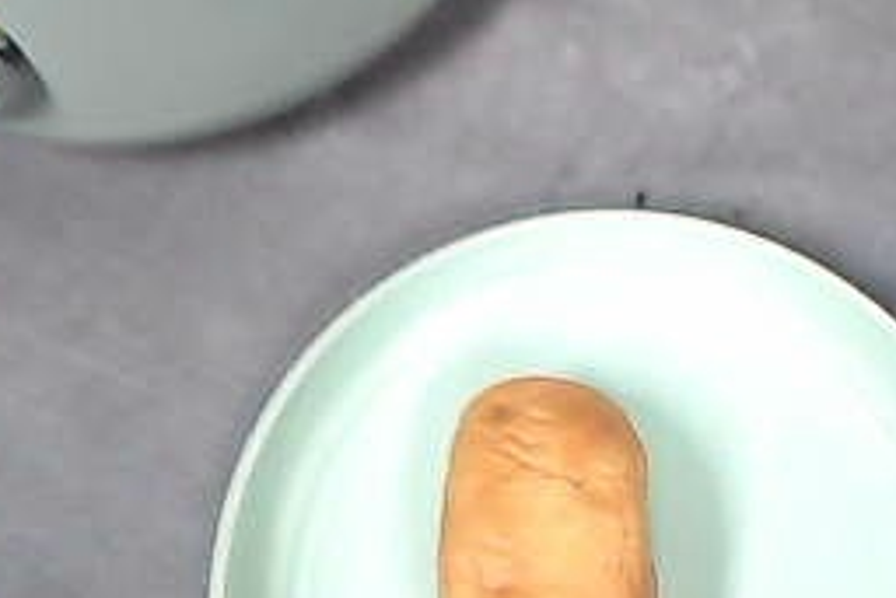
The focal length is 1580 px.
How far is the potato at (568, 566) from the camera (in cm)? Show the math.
True span ≈ 4.8 cm
Opposite edges: (442, 566), (649, 566)
Apparent span = 649 − 442 = 207 px
Distance from the camera = focal length × true span / apparent span = 1580 × 4.8 / 207 = 36.6 cm
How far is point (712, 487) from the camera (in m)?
0.410
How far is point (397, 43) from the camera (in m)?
0.508
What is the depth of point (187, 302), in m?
0.482
